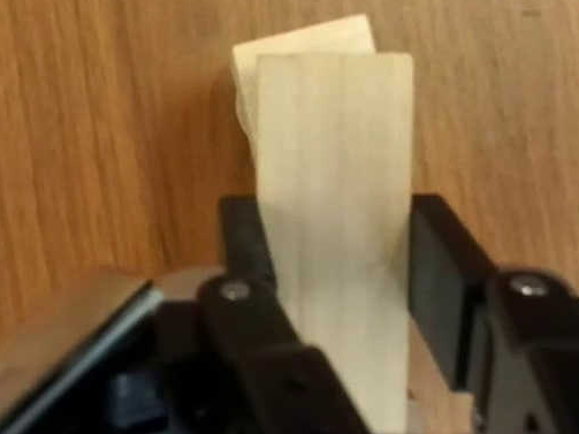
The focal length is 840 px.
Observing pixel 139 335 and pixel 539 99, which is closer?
pixel 139 335

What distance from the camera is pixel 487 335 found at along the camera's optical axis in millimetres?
132

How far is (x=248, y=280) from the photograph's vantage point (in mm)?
134

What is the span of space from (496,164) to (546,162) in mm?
15

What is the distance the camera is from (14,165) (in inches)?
9.62

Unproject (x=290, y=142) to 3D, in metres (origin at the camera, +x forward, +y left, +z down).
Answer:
(0.169, 0.000, -0.015)

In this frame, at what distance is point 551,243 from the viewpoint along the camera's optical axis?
0.26 metres

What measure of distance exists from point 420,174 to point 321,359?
0.16 m

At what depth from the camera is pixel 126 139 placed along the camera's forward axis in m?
0.25

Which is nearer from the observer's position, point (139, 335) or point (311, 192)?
point (139, 335)

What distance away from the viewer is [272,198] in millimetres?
170

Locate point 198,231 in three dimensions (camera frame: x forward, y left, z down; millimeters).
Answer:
(251, 27, 4)

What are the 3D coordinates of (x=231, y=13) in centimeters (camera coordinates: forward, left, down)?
(24.7, 1.7, -6.1)

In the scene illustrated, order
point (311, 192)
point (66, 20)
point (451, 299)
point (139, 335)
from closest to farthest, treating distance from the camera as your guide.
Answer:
point (139, 335) → point (451, 299) → point (311, 192) → point (66, 20)

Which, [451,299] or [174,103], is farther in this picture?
[174,103]

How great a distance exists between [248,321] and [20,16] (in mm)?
160

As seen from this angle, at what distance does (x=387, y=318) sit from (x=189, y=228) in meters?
0.09

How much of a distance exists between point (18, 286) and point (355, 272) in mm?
120

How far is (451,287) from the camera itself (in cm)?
14.9

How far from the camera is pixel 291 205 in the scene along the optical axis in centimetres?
17.0

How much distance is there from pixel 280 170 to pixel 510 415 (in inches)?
2.76

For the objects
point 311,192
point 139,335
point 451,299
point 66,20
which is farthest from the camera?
point 66,20

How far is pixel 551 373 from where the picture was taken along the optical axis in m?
0.10
